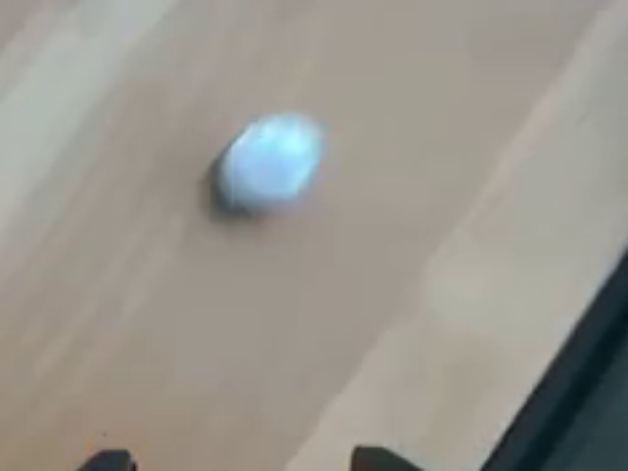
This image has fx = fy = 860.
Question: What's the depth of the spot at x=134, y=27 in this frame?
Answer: Looks like 21.7 centimetres.

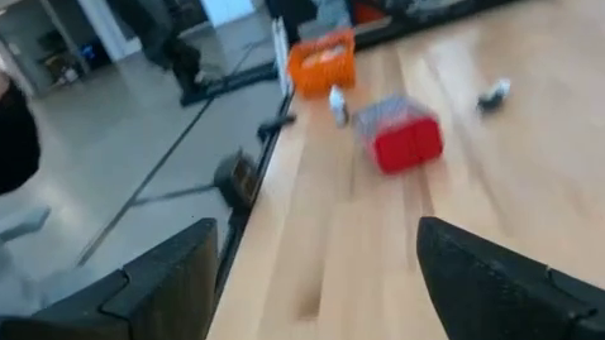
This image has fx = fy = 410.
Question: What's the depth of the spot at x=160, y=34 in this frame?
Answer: Looks like 81.1 centimetres.

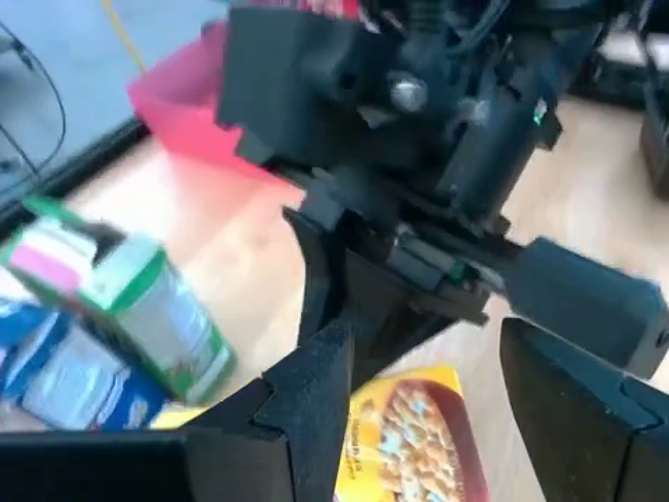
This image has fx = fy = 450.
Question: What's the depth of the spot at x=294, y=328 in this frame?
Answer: Looks like 32.0 centimetres.

